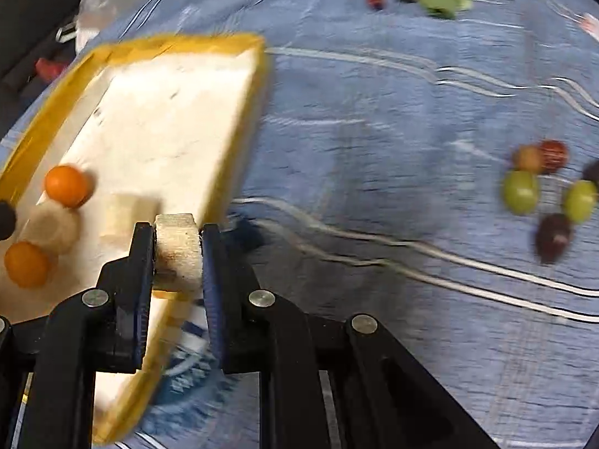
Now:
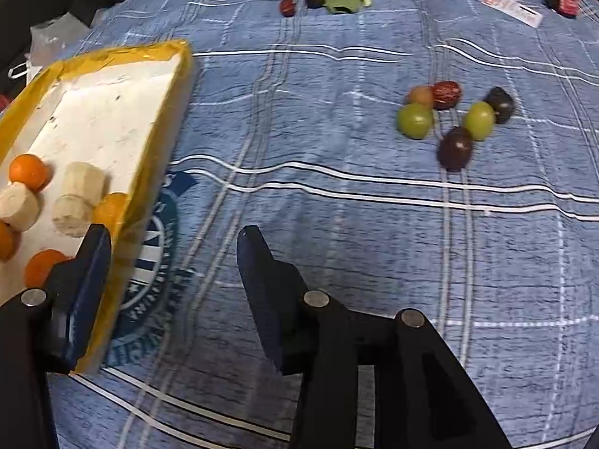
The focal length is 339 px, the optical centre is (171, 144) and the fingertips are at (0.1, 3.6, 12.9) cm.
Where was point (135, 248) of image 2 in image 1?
[186, 307]
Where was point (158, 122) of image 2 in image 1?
[224, 143]
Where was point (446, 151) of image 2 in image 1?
[544, 241]
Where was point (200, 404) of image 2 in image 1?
out of view
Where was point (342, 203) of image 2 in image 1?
[428, 290]
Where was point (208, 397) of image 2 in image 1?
out of view
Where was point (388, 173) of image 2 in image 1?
[481, 255]
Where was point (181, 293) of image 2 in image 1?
[233, 386]
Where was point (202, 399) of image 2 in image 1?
out of view
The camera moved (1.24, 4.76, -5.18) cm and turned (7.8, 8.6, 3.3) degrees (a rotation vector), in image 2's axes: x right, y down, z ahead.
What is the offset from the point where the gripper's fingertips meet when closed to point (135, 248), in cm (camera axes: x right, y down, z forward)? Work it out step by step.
In image 1: (186, 307)
Lens distortion: too large to triangulate
Depth by eye ≈ 20.3 cm
Right of the camera ≈ -2.3 cm
Down from the camera ≈ 6.5 cm
Offset = (right, down, depth) − fingertips = (-2.3, 6.5, 20.3) − (0.1, 3.6, 12.9) = (-2.4, 2.9, 7.4) cm
Would the fingertips close on that exact spot? no
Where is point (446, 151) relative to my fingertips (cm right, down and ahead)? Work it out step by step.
In image 1: (544, 241)
Lens distortion: too large to triangulate
Depth by eye ≈ 15.6 cm
Right of the camera ≈ 16.8 cm
Down from the camera ≈ 0.4 cm
Offset = (right, down, depth) − fingertips = (16.8, 0.4, 15.6) − (0.1, 3.6, 12.9) = (16.7, -3.2, 2.7) cm
Would the fingertips close on that exact spot? no
